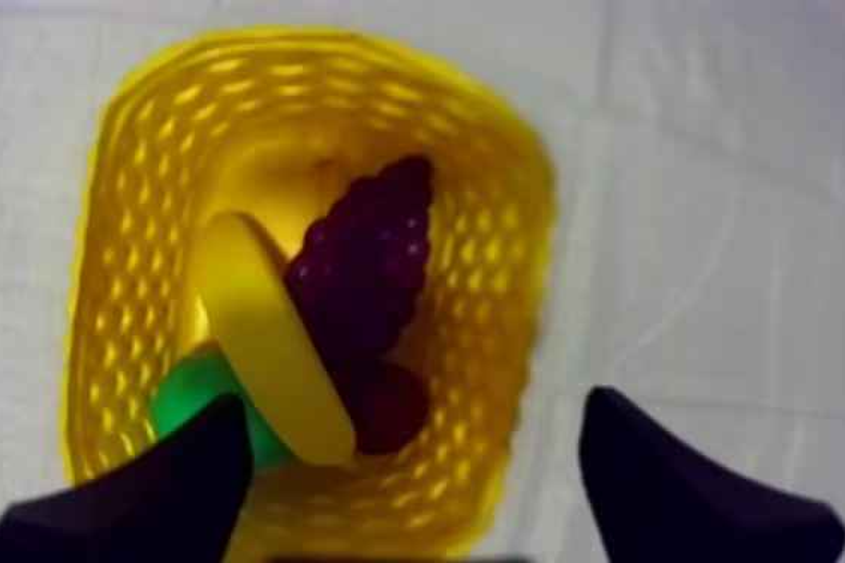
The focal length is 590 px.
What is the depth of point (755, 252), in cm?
35.5
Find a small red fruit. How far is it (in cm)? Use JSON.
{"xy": [391, 414], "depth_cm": 26.9}
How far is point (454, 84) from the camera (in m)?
0.206
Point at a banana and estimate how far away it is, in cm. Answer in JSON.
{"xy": [273, 352], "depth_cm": 23.3}
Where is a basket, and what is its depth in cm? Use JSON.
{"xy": [519, 195], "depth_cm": 24.1}
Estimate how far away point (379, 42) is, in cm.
19.6
